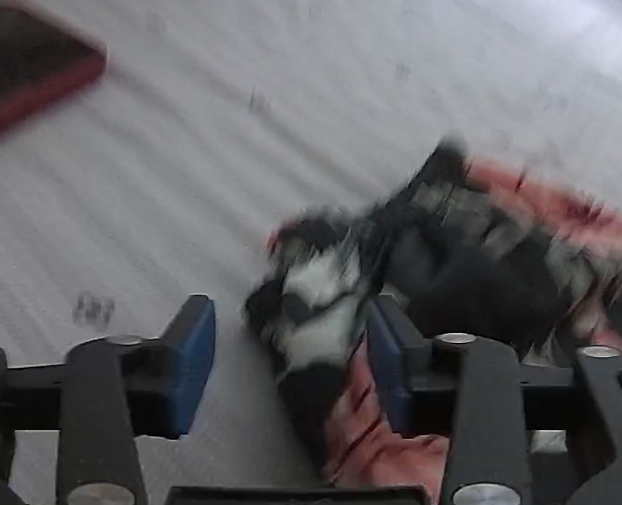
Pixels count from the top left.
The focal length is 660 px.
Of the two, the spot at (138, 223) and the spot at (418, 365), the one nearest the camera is the spot at (418, 365).
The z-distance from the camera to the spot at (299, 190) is twenty-nine centimetres.
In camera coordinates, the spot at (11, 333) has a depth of eighteen centimetres.
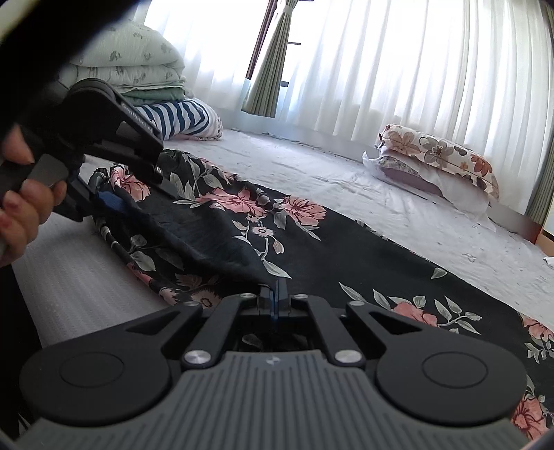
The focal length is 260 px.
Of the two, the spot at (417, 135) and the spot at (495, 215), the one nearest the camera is the spot at (417, 135).
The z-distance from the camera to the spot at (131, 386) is four centimetres.
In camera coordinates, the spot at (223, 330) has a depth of seven centimetres.
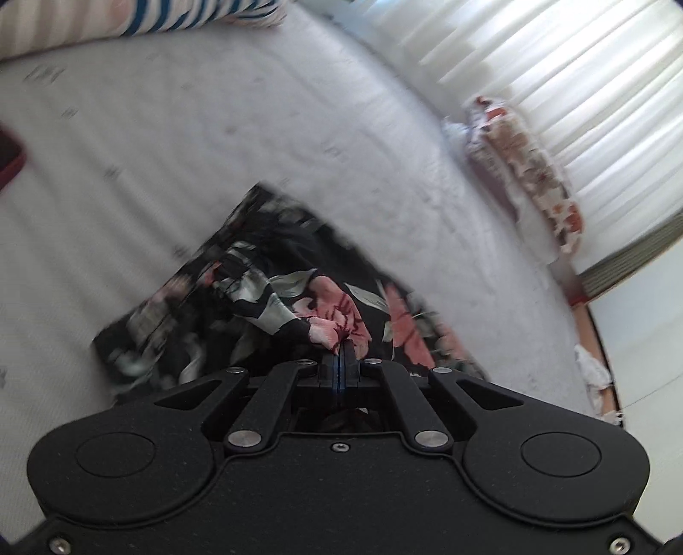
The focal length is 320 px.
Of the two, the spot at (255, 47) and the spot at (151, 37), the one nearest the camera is the spot at (151, 37).
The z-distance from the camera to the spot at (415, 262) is forty-two centimetres.
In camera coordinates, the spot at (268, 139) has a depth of thirty-four centimetres.
